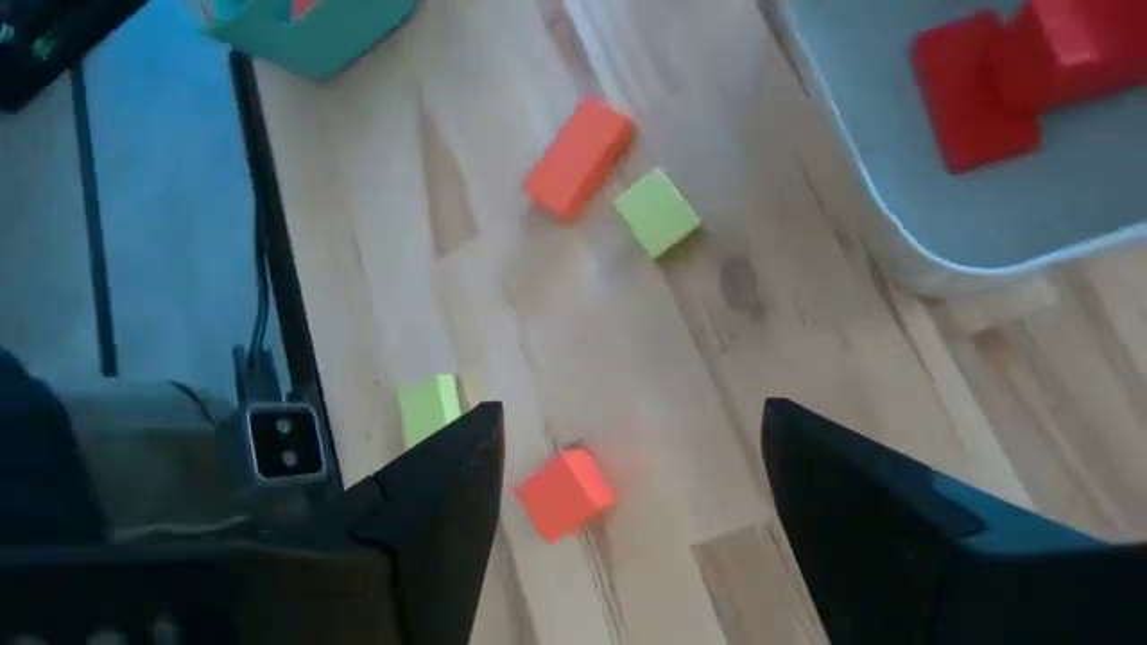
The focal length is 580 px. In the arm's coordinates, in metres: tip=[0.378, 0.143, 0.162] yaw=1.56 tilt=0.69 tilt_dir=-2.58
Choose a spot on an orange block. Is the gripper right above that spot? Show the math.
Orange block: pixel (561, 491)
Going straight down, the gripper lands at: (759, 436)
Offset right in the image ≈ -0.083 m
Offset up in the image ≈ -0.024 m
Image right, in the arm's axes = (cos(yaw), sin(yaw)) = (cos(1.56), sin(1.56)) = (0.011, 1.000)
Image up, in the arm's axes = (-sin(yaw), cos(yaw)) = (-1.000, 0.011)
Move = offset right · image right + offset up · image up = -0.083 · (0.011, 1.000) + (-0.024) · (-1.000, 0.011) = (0.023, -0.083) m
Target = tip + move = (0.378, 0.143) + (0.023, -0.083) = (0.401, 0.060) m
Length of the move = √(0.023² + (-0.083)²) = 0.086 m
Lined up (within 0.02 m)? 0.086 ≥ 0.02, so no
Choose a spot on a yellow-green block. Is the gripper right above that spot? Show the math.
Yellow-green block: pixel (427, 407)
Going straight down, the gripper lands at: (759, 436)
Offset right in the image ≈ -0.165 m
Offset up in the image ≈ 0.015 m
Image right, in the arm's axes = (cos(yaw), sin(yaw)) = (cos(1.56), sin(1.56)) = (0.011, 1.000)
Image up, in the arm's axes = (-sin(yaw), cos(yaw)) = (-1.000, 0.011)
Move = offset right · image right + offset up · image up = -0.165 · (0.011, 1.000) + 0.015 · (-1.000, 0.011) = (-0.017, -0.165) m
Target = tip + move = (0.378, 0.143) + (-0.017, -0.165) = (0.361, -0.022) m
Length of the move = √((-0.017)² + (-0.165)²) = 0.166 m
Lined up (within 0.02 m)? 0.166 ≥ 0.02, so no
